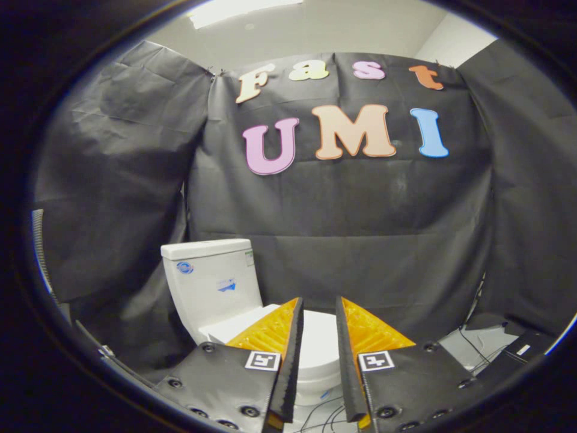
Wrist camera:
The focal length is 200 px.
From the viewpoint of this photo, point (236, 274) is 26.9 inches away.
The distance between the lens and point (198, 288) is 20.7 inches.
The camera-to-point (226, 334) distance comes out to 17.5 inches.
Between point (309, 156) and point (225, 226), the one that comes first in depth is point (309, 156).
